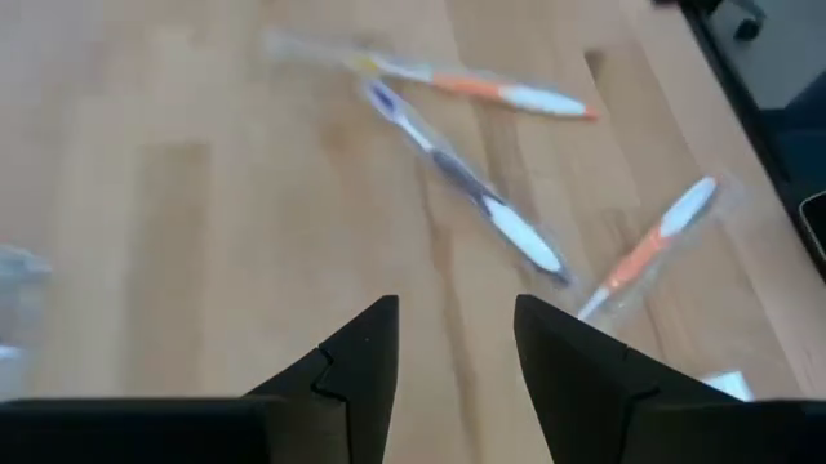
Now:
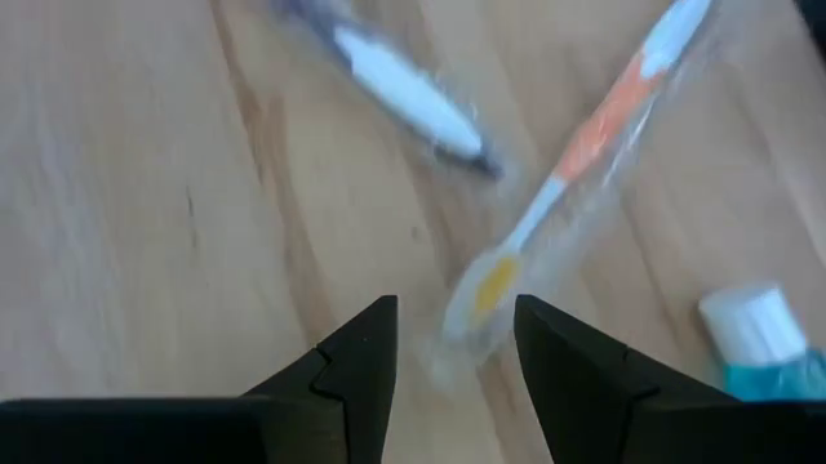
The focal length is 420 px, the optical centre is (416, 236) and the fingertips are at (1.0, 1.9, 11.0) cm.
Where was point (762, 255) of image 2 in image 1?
[741, 352]
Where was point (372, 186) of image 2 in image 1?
[498, 284]
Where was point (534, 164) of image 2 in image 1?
[590, 280]
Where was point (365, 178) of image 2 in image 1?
[495, 280]
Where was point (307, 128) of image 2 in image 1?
[465, 250]
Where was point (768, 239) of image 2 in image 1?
[747, 342]
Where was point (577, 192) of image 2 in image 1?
[615, 299]
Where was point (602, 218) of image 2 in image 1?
[630, 316]
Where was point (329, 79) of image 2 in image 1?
[478, 223]
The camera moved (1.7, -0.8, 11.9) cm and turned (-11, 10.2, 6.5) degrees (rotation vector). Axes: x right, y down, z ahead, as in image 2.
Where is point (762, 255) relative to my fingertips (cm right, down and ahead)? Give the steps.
In image 1: (741, 352)
Lens distortion: small
Corrected for the turn = (741, 352) rotated by (11, -10.2, -6.5) degrees = (634, 232)
Parallax in x = 634 - 762 = -128 px
Pixels from centre = 634 - 416 = 218 px
Depth = (focal length * move right - pixels from centre * move ahead) / parallax = (420 * 1.7 - 218 * 11.9) / (-128) = (714 - 2594.2) / (-128) = -1880.2 / (-128) = 14.7 cm
Right of the camera ~ 12.3 cm
Down from the camera ~ 0.7 cm
From the fingertips = (right, down, depth) - fingertips = (12.3, 0.7, 14.7) - (1.0, 1.9, 11.0) = (11.3, -1.2, 3.7) cm
Between the fingers? no
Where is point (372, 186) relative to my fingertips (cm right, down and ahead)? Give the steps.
In image 1: (498, 284)
Lens distortion: small
Corrected for the turn = (498, 284) rotated by (11, -10.2, -6.5) degrees = (422, 198)
Parallax in x = 422 - 372 = 50 px
Pixels from centre = 422 - 416 = 6 px
Depth = (focal length * move right - pixels from centre * move ahead) / parallax = (420 * 1.7 - 6 * 11.9) / 50 = (714 - 71.4) / 50 = 642.6 / 50 = 12.9 cm
Right of the camera = (x - centre x) * depth / focal length = (372 - 416) * 12.9 / 420 = -1.4 cm
Down from the camera = (y - centre y) * depth / focal length = (186 - 236) * 12.9 / 420 = -1.5 cm
From the fingertips = (right, down, depth) - fingertips = (-1.4, -1.5, 12.9) - (1.0, 1.9, 11.0) = (-2.4, -3.4, 1.9) cm
Between the fingers? no
